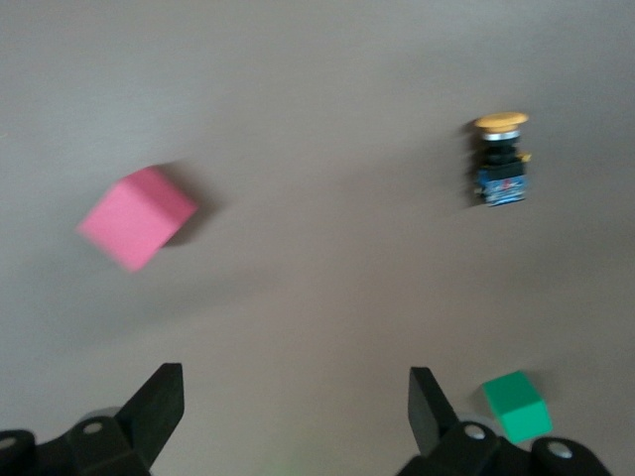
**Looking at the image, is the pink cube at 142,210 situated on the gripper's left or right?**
Left

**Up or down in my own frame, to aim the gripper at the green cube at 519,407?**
Down

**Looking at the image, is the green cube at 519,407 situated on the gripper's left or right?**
Right

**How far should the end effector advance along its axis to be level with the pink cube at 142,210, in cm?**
Roughly 16.0cm

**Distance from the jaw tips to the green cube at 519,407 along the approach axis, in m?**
Roughly 0.238m

